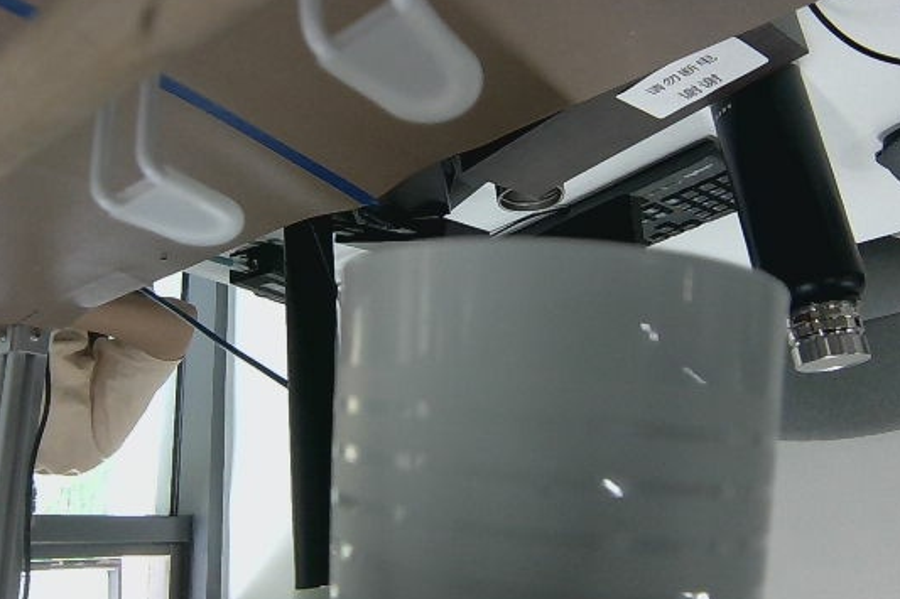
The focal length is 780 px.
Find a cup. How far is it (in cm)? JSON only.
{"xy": [559, 405], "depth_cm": 11.4}
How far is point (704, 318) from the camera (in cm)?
12.1
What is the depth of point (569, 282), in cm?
11.7
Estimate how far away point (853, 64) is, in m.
0.607
